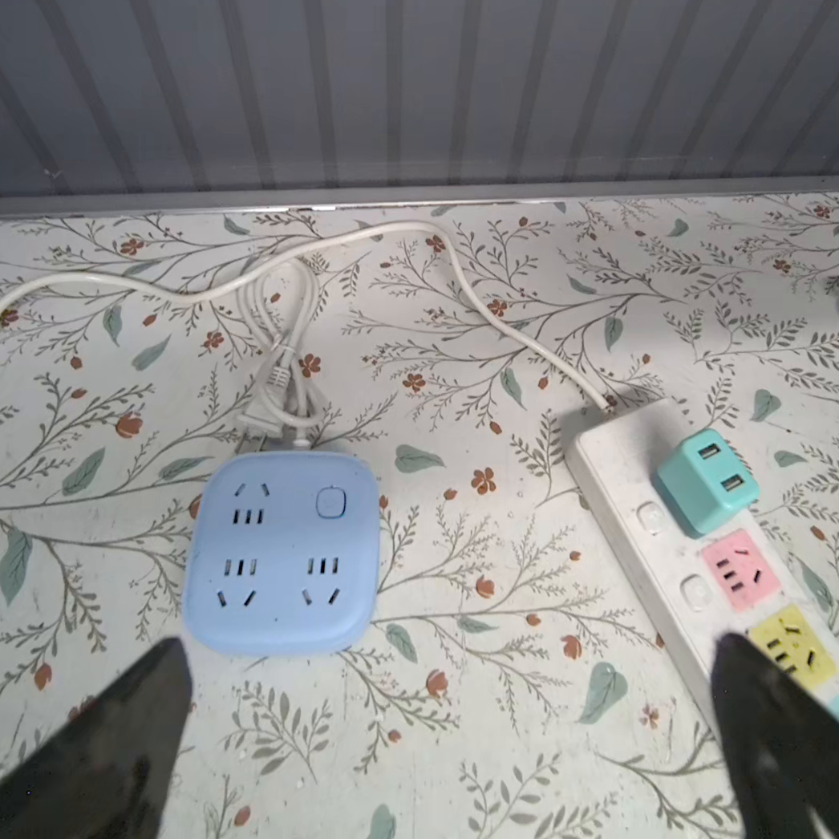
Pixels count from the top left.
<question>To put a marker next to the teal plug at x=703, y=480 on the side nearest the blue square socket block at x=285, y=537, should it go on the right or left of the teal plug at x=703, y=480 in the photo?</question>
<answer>Left</answer>
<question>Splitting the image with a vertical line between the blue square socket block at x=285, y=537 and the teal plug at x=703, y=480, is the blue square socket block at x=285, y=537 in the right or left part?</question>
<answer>Left</answer>
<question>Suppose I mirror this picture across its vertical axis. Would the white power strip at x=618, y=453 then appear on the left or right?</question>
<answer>Left</answer>
